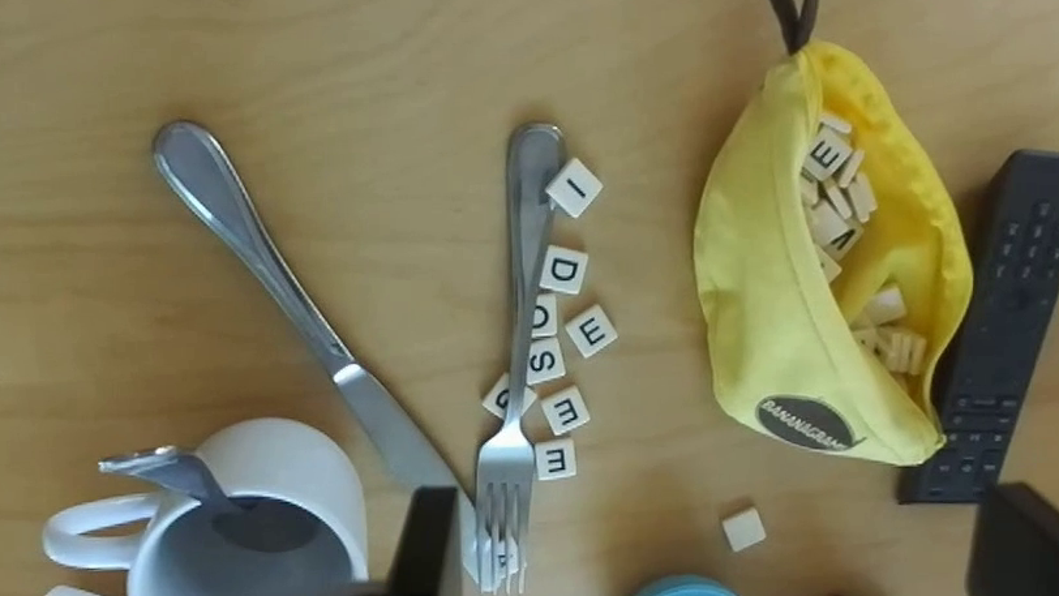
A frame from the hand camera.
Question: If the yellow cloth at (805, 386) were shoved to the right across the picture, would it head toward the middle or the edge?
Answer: The edge

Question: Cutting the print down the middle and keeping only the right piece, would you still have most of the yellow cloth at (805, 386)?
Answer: Yes

